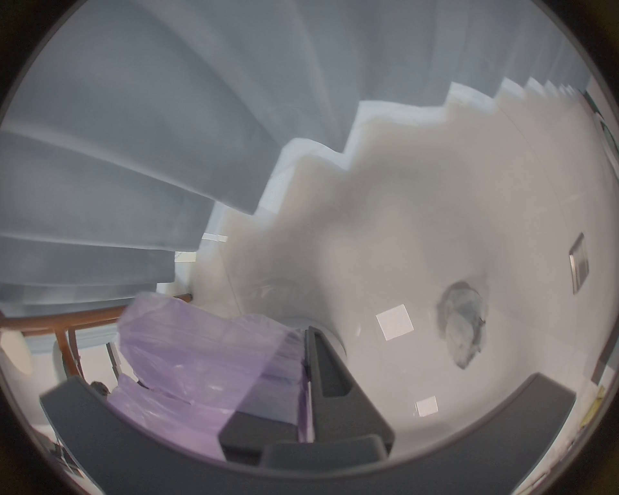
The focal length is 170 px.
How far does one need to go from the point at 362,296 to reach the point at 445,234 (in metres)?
0.180

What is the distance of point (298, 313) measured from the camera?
31.8 centimetres

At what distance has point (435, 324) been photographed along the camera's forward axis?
229 mm

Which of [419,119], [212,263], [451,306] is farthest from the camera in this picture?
[212,263]

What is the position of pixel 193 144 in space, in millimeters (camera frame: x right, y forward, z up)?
(-140, 157, 127)

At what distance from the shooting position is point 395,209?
26.6 centimetres

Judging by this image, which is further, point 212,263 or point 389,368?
point 212,263

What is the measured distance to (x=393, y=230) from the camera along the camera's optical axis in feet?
0.872

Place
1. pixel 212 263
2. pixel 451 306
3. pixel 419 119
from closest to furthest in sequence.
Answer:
pixel 451 306 → pixel 419 119 → pixel 212 263

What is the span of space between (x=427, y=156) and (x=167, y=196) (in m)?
0.501

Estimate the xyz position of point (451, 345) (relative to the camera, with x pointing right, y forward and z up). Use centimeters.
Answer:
(21.5, 18.1, -14.6)

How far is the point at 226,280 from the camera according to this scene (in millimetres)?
387

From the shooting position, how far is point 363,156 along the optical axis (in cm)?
28.9

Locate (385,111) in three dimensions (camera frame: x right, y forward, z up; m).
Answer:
(0.158, 0.268, 0.286)

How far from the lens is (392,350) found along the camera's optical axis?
0.826ft

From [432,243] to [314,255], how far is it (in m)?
0.209

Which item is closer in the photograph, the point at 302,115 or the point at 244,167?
the point at 302,115

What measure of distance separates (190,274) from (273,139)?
1.466 feet

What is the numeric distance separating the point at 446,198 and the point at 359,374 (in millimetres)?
361

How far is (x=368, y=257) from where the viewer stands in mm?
279

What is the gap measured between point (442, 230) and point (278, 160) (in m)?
0.331

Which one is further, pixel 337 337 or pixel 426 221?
pixel 337 337

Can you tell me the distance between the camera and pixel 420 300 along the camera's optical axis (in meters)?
0.243
